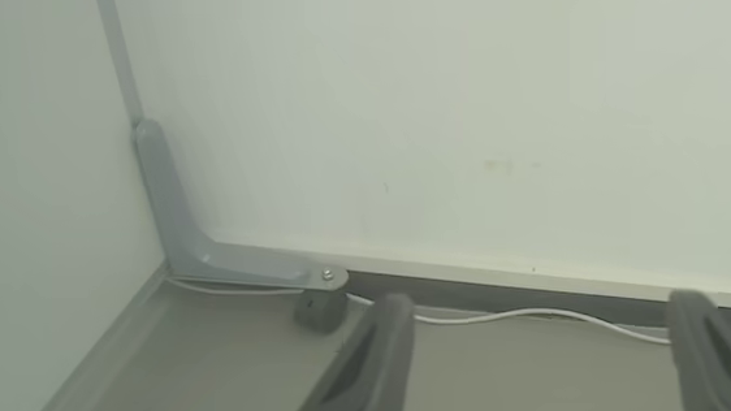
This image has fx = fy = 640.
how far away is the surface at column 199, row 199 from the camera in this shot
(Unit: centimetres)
I'd estimate 85.4cm.

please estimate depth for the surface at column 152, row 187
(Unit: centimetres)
It's about 78.6cm away.

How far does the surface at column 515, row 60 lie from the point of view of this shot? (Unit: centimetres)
I'd say 64.3cm.

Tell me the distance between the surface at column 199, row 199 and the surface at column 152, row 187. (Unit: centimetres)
approx 7.6cm

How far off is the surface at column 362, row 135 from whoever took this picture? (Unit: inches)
About 29.2in.

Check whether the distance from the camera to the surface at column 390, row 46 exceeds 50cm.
yes

